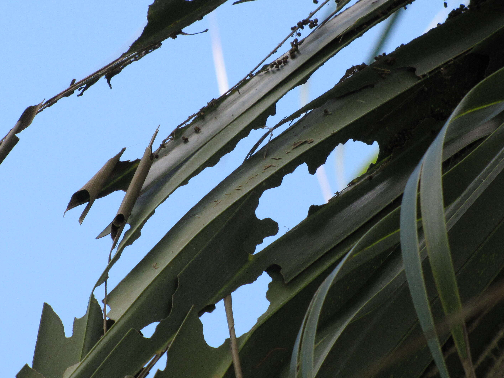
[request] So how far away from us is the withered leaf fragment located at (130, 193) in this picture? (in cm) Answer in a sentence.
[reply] In camera coordinates, the withered leaf fragment located at (130, 193) has a depth of 61.3 cm.
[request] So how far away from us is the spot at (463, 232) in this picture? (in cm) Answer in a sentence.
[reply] In camera coordinates, the spot at (463, 232) has a depth of 45.7 cm.
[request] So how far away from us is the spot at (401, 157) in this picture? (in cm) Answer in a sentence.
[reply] In camera coordinates, the spot at (401, 157) has a depth of 62.8 cm.
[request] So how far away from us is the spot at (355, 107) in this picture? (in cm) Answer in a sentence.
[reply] In camera coordinates, the spot at (355, 107) has a depth of 64.4 cm.
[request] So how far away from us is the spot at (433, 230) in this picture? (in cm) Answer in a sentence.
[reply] In camera coordinates, the spot at (433, 230) has a depth of 37.6 cm.
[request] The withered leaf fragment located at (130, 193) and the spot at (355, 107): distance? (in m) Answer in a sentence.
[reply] Going straight from the withered leaf fragment located at (130, 193) to the spot at (355, 107) covers 0.225 m.
